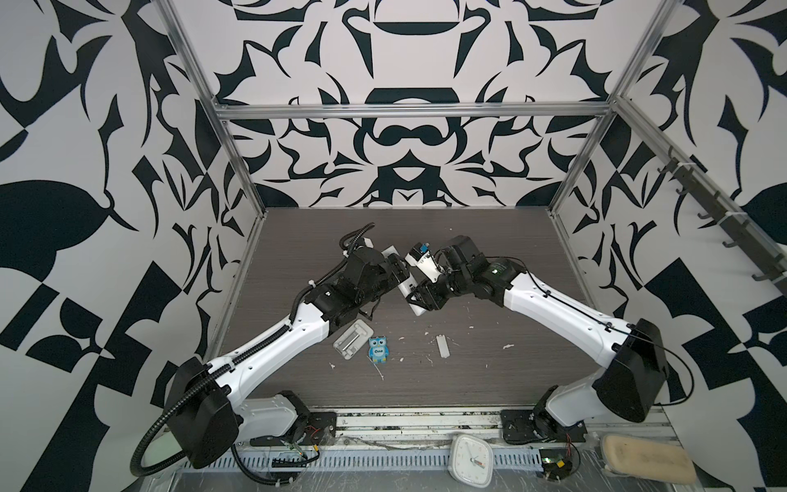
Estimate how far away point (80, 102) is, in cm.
55.7
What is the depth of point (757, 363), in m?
0.58
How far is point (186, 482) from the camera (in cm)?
68.6
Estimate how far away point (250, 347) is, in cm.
45.7
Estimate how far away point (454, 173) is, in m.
1.16
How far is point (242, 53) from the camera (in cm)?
84.1
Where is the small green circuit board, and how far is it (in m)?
(557, 463), 0.711 m
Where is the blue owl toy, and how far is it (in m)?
(378, 350), 0.857 m
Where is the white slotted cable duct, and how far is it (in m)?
(412, 460), 0.715 m
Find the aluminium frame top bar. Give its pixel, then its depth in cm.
(220, 110), 93.6 cm
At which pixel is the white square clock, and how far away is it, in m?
(471, 460), 0.682 m
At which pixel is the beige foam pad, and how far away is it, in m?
(630, 455), 0.678 m
